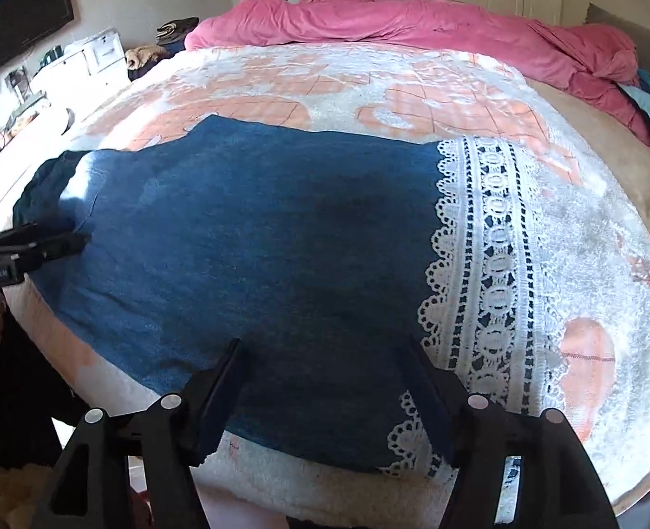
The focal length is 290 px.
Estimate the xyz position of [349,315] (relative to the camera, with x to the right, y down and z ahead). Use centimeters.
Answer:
(1.1, 2.2, 12.0)

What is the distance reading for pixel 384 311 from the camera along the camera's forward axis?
119 mm

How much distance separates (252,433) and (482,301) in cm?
11.4

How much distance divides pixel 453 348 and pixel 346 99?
295 millimetres

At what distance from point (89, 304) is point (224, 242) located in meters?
0.107

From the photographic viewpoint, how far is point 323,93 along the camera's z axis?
0.309 metres

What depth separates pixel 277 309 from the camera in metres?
0.126

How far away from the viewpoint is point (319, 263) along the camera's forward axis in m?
0.137

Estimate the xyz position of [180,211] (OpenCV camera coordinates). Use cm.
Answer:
(-9.8, -3.6, 17.3)

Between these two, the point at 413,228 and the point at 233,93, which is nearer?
the point at 413,228

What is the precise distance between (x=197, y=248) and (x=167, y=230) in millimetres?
35

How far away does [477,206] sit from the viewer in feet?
0.448

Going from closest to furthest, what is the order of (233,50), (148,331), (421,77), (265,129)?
(148,331)
(265,129)
(421,77)
(233,50)

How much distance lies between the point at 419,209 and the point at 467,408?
0.107 m

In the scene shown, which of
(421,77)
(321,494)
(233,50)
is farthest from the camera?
(233,50)

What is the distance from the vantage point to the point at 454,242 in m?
0.130

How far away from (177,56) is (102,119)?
12.98 inches

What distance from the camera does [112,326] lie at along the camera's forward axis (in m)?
0.129

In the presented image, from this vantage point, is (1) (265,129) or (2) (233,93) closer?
(1) (265,129)

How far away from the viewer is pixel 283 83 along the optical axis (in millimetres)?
350

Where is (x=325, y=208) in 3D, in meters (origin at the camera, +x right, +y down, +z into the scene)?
(0.000, -0.031, 0.158)

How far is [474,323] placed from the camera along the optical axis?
0.349ft

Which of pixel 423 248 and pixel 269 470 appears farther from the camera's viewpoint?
pixel 423 248
